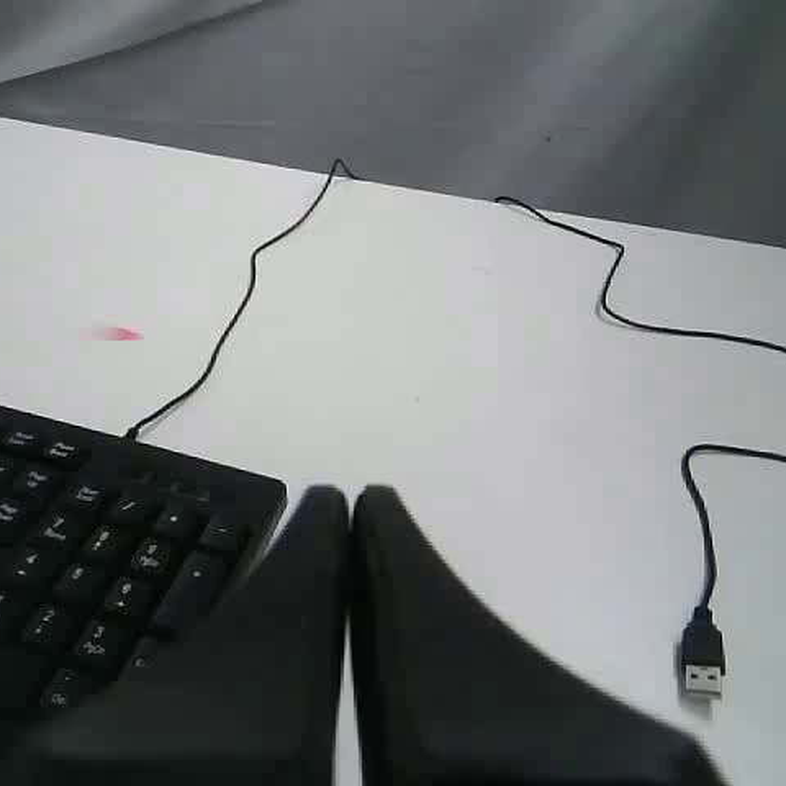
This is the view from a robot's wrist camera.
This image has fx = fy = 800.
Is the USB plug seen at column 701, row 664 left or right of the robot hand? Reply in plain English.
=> The USB plug seen at column 701, row 664 lies to the gripper's right.
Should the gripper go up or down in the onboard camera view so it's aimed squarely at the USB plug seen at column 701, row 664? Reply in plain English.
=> To be aimed dead at the USB plug seen at column 701, row 664, I should move in my camera view down.
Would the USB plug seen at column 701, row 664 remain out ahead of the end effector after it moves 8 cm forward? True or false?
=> True.
